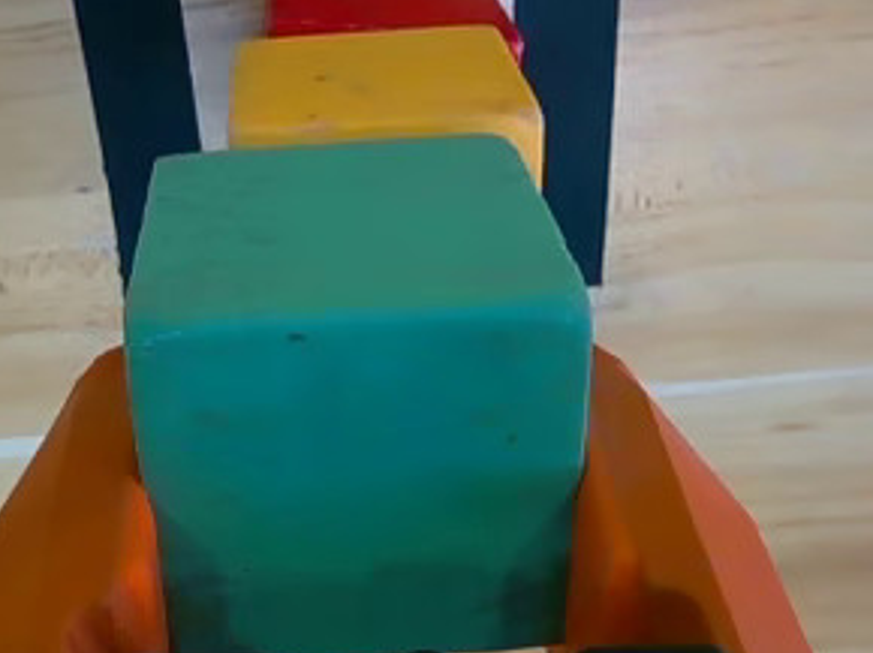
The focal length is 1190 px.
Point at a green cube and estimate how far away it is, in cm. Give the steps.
Position in the image: (353, 320)
Opposite edges: (134, 414), (587, 386)
Size in pixels = sqrt((587 - 134)**2 + (414 - 386)**2) = 454 px
True size ~ 4.2 cm
Distance from the camera = focal length * true size / size in pixels = 1190 * 4.2 / 454 = 11.0 cm
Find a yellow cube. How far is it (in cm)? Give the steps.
Position in the image: (434, 79)
Opposite edges: (237, 71), (536, 106)
Size in pixels = sqrt((536 - 237)**2 + (106 - 71)**2) = 301 px
True size ~ 4.3 cm
Distance from the camera = focal length * true size / size in pixels = 1190 * 4.3 / 301 = 17.0 cm
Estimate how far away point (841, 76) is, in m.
0.229
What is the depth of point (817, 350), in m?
0.262
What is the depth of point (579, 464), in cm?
11.3
